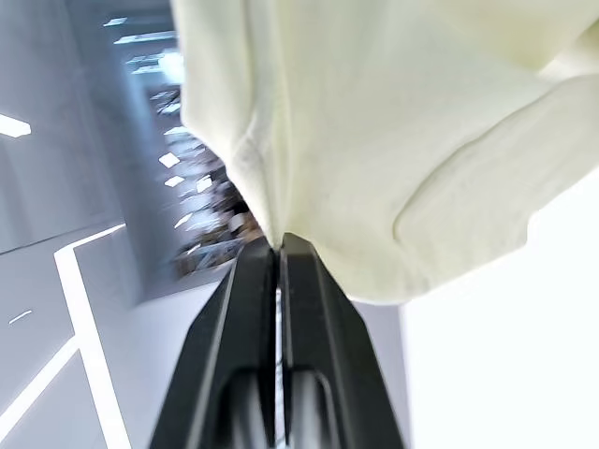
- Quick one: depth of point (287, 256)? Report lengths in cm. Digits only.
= 7.5
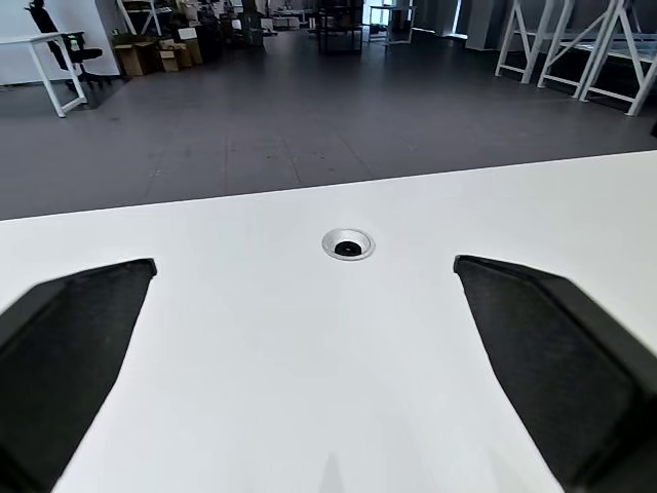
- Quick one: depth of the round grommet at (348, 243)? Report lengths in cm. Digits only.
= 37.2
